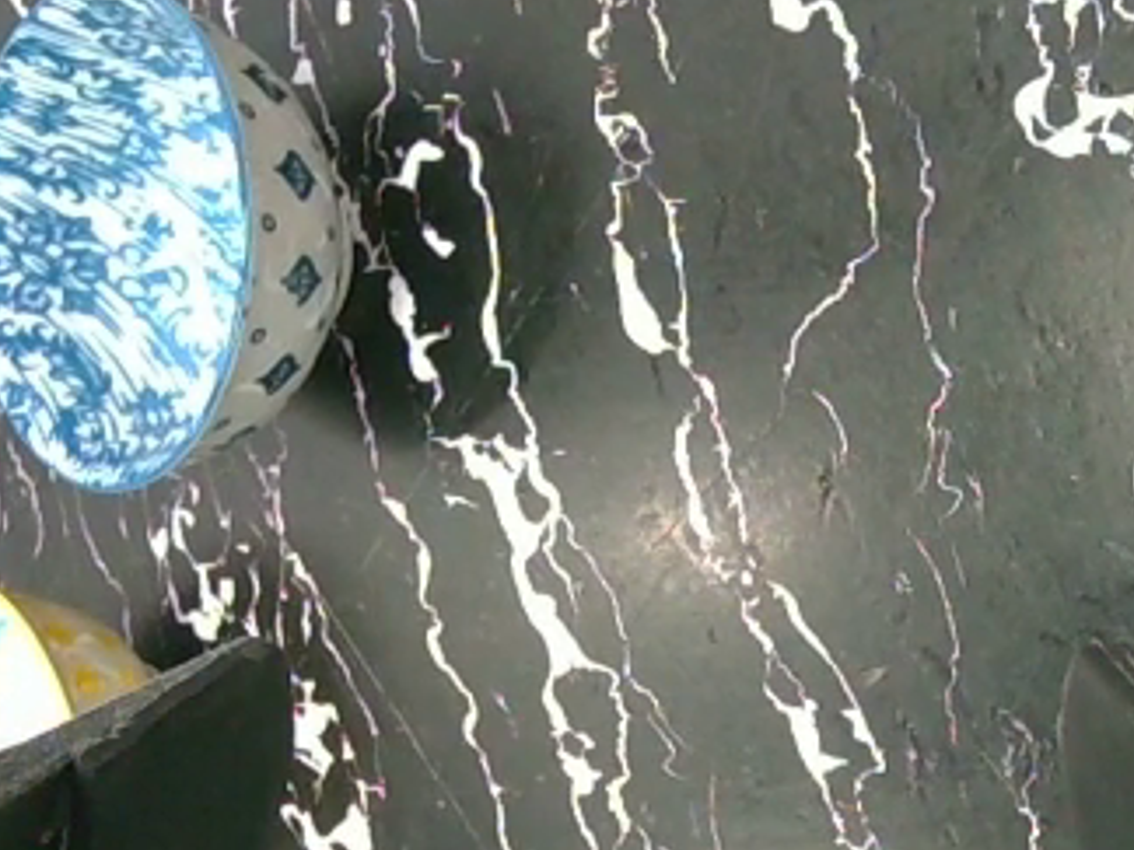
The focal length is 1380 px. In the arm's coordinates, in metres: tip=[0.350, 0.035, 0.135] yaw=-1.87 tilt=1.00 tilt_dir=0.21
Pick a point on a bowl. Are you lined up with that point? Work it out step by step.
Bowl: pixel (155, 208)
Spot straight below the gripper: (1094, 572)
Gap right in the picture ≈ -0.252 m
Gap up in the picture ≈ 0.084 m
Picture right, in the arm's axes = (cos(yaw), sin(yaw)) = (cos(-1.87), sin(-1.87)) = (-0.295, -0.956)
Picture up, in the arm's axes = (-sin(yaw), cos(yaw)) = (0.956, -0.295)
Move = gap right * picture right + gap up * picture up = -0.252 * (-0.295, -0.956) + 0.084 * (0.956, -0.295) = (0.155, 0.216) m
Goal = tip + move = (0.350, 0.035) + (0.155, 0.216) = (0.505, 0.251) m
Length of the move = sqrt(0.155^2 + 0.216^2) = 0.266 m
Lined up (within 0.02 m)? 0.266 >= 0.02, so no
